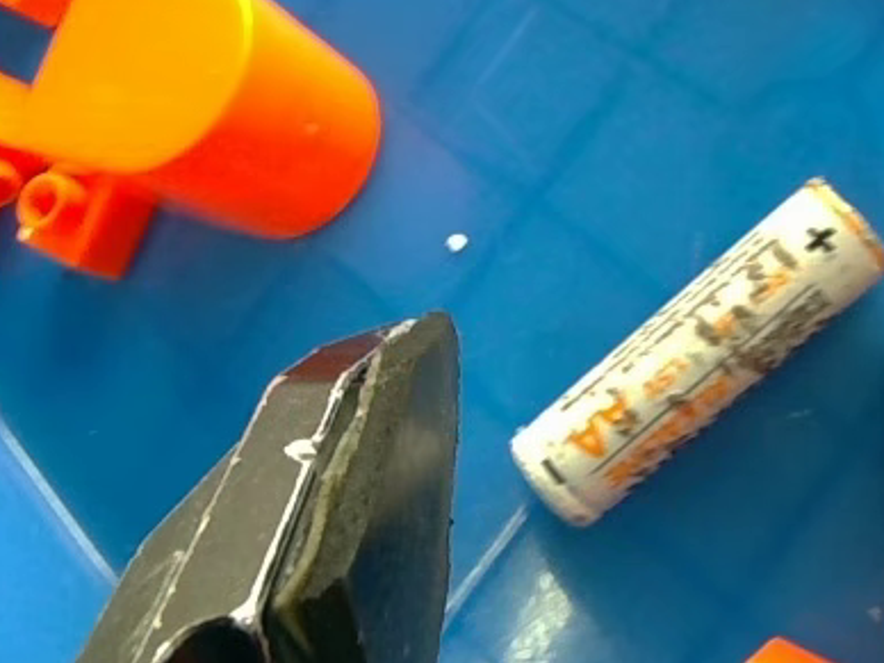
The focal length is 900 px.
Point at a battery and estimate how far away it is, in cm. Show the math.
Location: (698, 352)
Endpoints: (536, 491), (860, 217)
Apparent span = √((860 − 536)² + (491 − 217)²) = 424 px
True span ≈ 4.7 cm
Depth = focal length × true span / apparent span = 900 × 4.7 / 424 = 10.0 cm
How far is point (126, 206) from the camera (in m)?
0.14
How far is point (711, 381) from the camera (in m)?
0.10
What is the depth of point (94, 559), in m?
0.13
